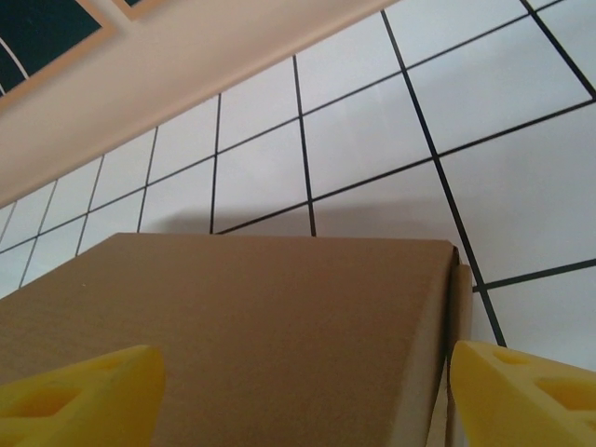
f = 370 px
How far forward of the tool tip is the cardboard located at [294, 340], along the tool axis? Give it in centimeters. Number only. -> 4.6
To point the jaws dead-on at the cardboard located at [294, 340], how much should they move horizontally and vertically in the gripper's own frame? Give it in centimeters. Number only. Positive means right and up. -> (-0.3, -3.6)
